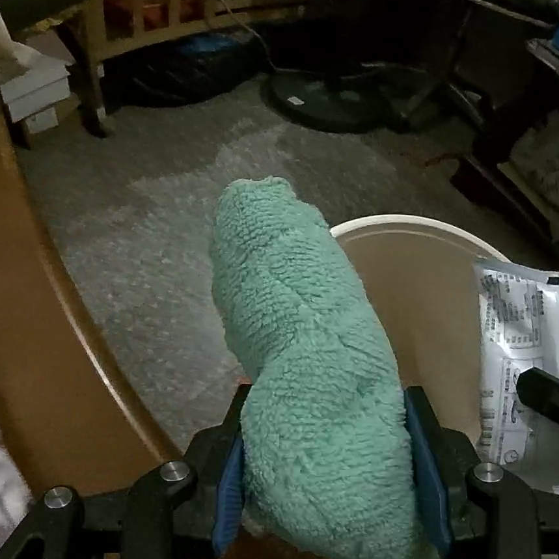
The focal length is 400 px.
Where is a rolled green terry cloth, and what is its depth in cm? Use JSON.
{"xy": [304, 358], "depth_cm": 10.2}
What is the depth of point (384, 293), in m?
0.42
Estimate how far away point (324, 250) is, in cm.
12.3
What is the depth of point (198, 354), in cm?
62.0
